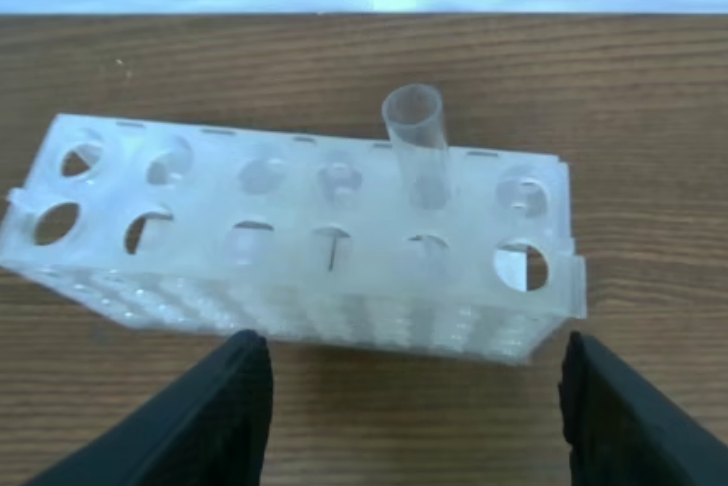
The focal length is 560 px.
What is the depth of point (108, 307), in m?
0.224
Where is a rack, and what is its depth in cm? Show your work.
Location: (297, 251)
Edges: (26, 181), (569, 233)
Span in the image = √((569 - 26)² + (233 - 181)²) = 545 px
Actual span ≈ 18.0 cm
Distance from the camera = focal length · actual span / span in the image = 560 · 18.0 / 545 = 18.5 cm
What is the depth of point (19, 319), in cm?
25.6
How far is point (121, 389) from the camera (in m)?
0.243
